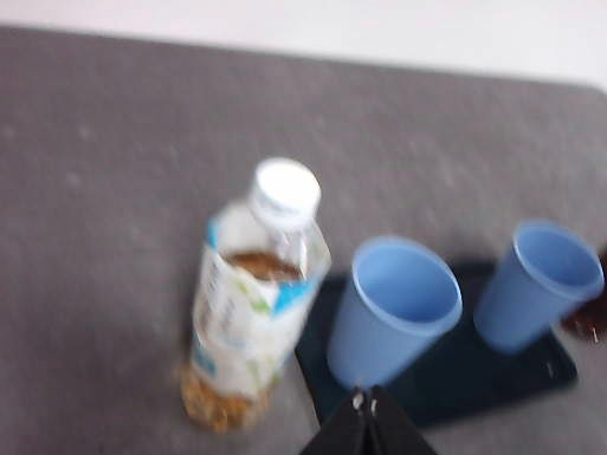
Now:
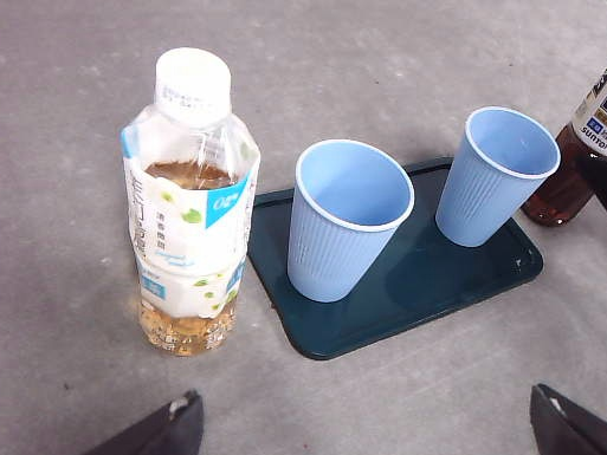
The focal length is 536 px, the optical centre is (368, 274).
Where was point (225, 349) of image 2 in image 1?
[258, 428]
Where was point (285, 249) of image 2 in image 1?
[326, 336]
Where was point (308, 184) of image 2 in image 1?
[362, 281]
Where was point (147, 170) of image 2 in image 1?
[227, 259]
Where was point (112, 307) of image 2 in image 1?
[157, 376]
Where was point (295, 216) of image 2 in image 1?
[343, 307]
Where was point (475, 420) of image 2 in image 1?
out of view
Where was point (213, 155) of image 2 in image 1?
[290, 254]
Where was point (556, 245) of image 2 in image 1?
[593, 359]
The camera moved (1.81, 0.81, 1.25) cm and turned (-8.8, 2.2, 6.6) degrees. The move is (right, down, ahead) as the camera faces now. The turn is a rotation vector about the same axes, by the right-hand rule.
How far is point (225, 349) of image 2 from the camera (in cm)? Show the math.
Match in image 1: (258, 428)
Lens distortion: small
With the camera's turn undone = (258, 428) rotated by (8.8, -2.2, -6.6) degrees = (254, 355)
Parallax in x = 254 - 225 = 29 px
Pixels from centre = 254 - 368 = -114 px
Depth = (focal length * move right - pixels from centre * move ahead) / parallax = (536 * 1.81 - (-114) * 1.25) / 29 = (970.16 - (-142.5)) / 29 = 1112.66 / 29 = 38.4 cm
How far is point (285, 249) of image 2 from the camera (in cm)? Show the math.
Match in image 1: (326, 336)
Lens distortion: small
With the camera's turn undone = (326, 336) rotated by (8.8, -2.2, -6.6) degrees = (308, 259)
Parallax in x = 308 - 285 = 23 px
Pixels from centre = 308 - 368 = -60 px
Depth = (focal length * move right - pixels from centre * move ahead) / parallax = (536 * 1.81 - (-60) * 1.25) / 23 = (970.16 - (-75)) / 23 = 1045.16 / 23 = 45.4 cm
